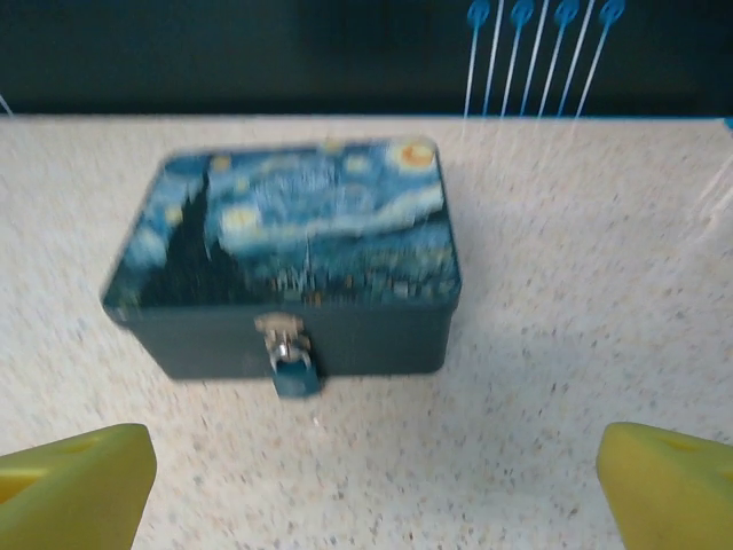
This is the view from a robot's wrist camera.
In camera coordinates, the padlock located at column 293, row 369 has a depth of 9 inches.
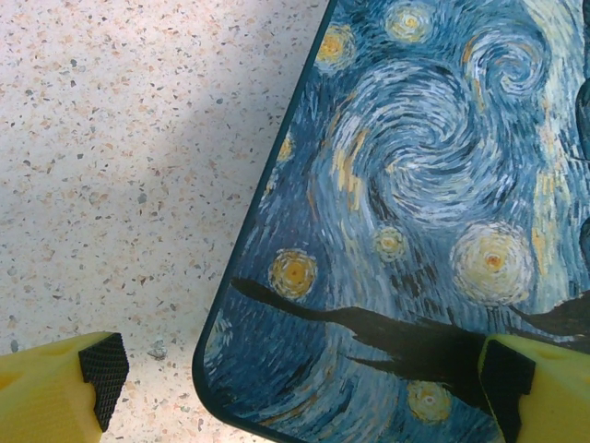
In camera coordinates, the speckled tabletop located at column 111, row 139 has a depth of 7 inches.
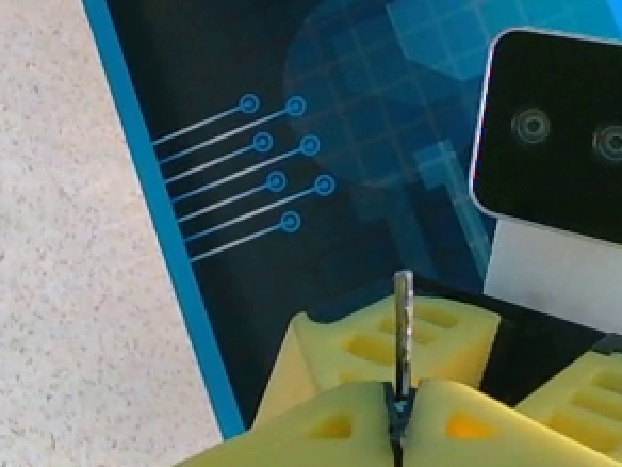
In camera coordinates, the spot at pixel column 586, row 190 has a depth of 7 inches.
